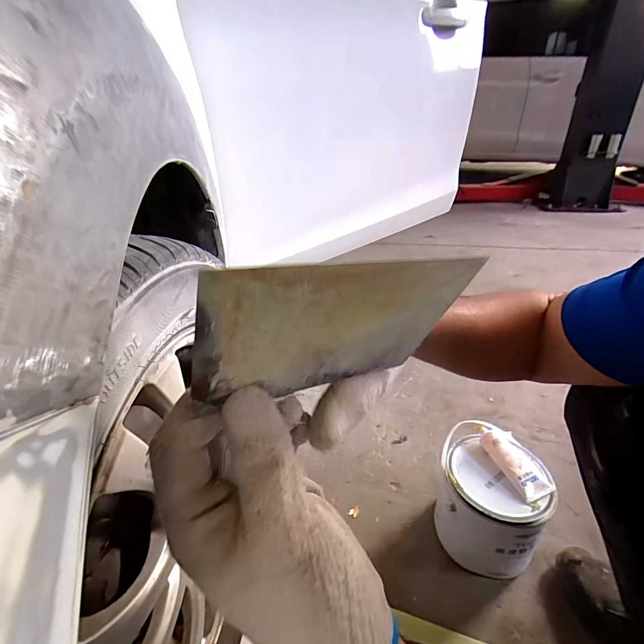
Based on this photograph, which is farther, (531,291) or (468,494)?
(468,494)

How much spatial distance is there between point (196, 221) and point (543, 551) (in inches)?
30.27

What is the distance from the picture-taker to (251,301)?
0.421 feet

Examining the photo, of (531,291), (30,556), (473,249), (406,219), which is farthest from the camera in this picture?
(473,249)

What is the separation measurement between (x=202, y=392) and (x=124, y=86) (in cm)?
16.9

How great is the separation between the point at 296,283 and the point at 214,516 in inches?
4.10

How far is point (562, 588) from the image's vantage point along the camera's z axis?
55.4cm

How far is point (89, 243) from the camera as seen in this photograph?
128 millimetres

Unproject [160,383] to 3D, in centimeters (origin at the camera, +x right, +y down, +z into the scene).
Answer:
(-13.8, 5.3, 31.3)

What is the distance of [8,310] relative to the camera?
8.4cm

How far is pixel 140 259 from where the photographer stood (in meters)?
0.278

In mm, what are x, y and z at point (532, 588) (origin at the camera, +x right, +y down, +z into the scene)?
(329, 417, 569)

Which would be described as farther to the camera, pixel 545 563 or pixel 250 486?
pixel 545 563

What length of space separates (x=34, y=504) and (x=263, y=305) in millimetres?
81

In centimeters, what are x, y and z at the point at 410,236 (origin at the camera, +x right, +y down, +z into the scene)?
(51.9, -50.1, 212.2)

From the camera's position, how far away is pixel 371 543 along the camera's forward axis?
2.036 feet

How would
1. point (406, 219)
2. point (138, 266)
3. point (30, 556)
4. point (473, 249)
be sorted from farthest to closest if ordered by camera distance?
point (473, 249)
point (406, 219)
point (138, 266)
point (30, 556)

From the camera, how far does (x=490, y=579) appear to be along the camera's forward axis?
22.58 inches

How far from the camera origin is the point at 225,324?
0.130m

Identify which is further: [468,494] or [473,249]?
[473,249]

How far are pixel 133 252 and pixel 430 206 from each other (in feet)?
3.981

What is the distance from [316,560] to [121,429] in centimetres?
19.8

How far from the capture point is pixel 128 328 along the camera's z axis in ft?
0.810
